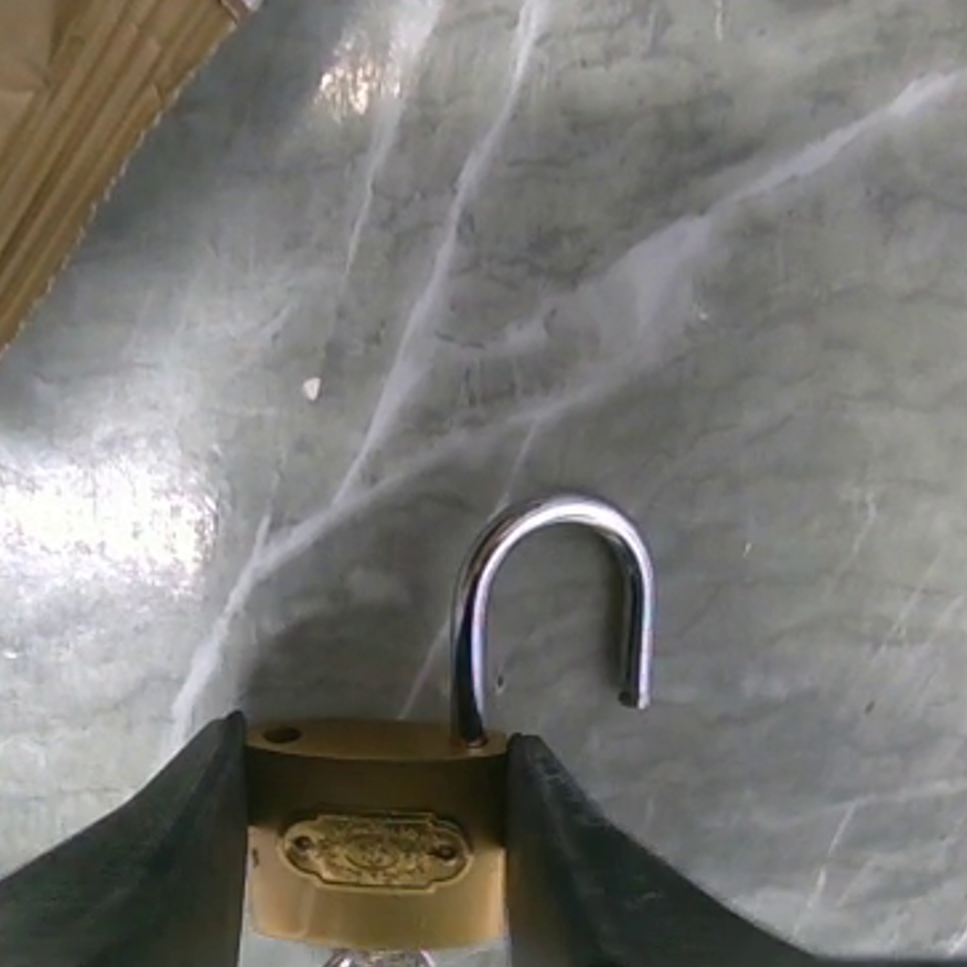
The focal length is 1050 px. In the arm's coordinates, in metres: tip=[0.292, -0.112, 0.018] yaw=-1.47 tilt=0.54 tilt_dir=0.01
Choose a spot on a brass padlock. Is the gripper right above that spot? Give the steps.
Brass padlock: at (376, 819)
Going straight down, the gripper lands at: (389, 751)
Error right in the picture ≈ -0.002 m
Error up in the picture ≈ -0.007 m
Picture right, in the arm's axes = (cos(yaw), sin(yaw)) = (cos(-1.47), sin(-1.47)) = (0.101, -0.995)
Picture up, in the arm's axes = (-sin(yaw), cos(yaw)) = (0.995, 0.101)
Move = error right × picture right + error up × picture up = -0.002 × (0.101, -0.995) + (-0.007) × (0.995, 0.101) = (-0.007, 0.001) m
Goal = tip + move = (0.292, -0.112) + (-0.007, 0.001) = (0.285, -0.111) m
Length of the move = √((-0.007)² + 0.001²) = 0.007 m
Lined up (within 0.02 m)? 0.007 < 0.02, so yes
